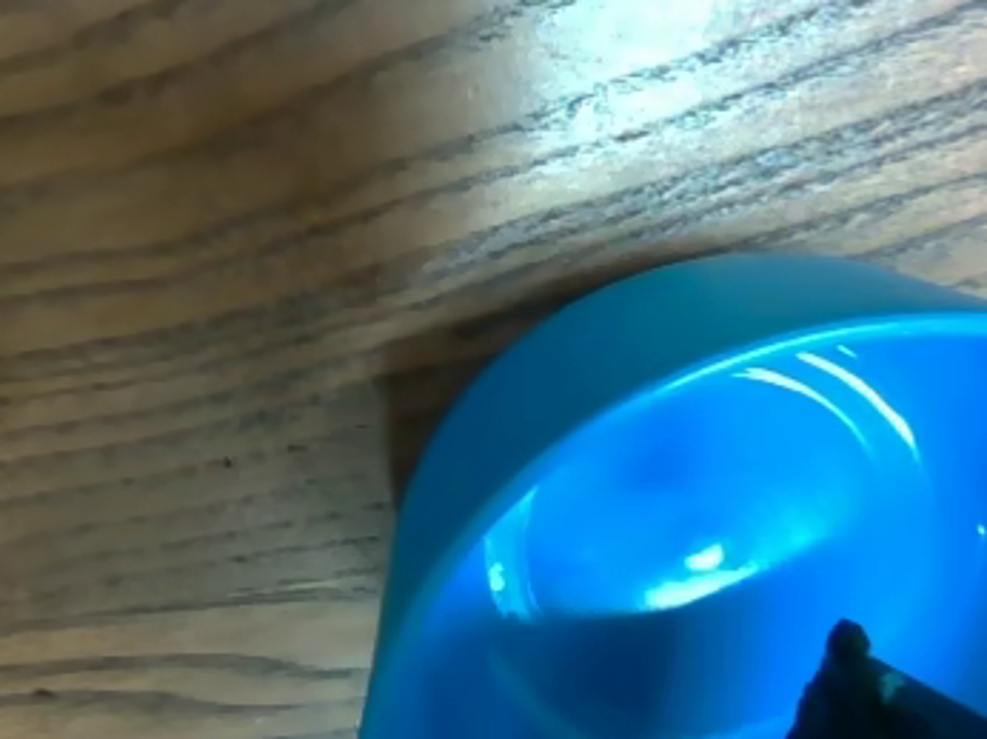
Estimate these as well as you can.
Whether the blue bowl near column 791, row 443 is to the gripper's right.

yes

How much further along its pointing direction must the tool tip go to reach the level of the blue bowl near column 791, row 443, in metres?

0.030 m

